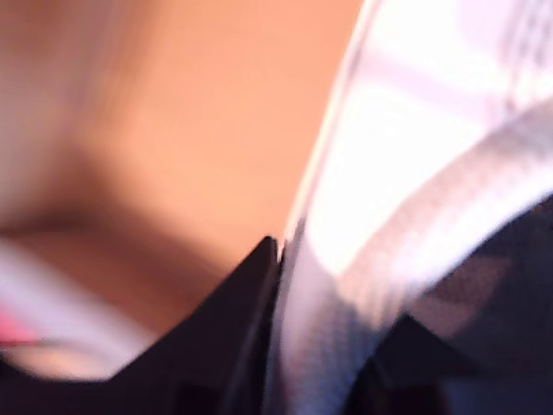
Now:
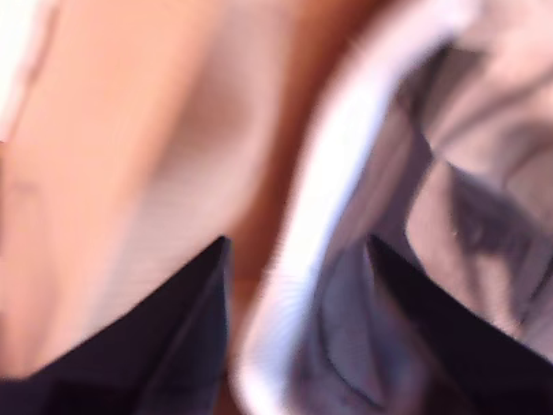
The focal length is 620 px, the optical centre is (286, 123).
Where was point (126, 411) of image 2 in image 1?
on the gripper
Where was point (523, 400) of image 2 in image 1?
on the gripper
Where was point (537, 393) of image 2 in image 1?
on the gripper
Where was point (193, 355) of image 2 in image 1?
on the gripper
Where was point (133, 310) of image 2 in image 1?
on the gripper
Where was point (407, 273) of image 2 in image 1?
on the gripper
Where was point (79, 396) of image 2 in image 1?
on the gripper
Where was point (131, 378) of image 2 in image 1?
on the gripper
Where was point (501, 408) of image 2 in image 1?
on the gripper
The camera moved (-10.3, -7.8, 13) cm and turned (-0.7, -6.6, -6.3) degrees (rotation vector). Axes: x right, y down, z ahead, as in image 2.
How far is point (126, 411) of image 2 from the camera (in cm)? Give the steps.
In image 1: it moves with the camera, so can't triangulate
Depth by eye ≈ 7.2 cm
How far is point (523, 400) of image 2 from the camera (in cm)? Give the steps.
In image 1: it moves with the camera, so can't triangulate
Depth by eye ≈ 6.3 cm
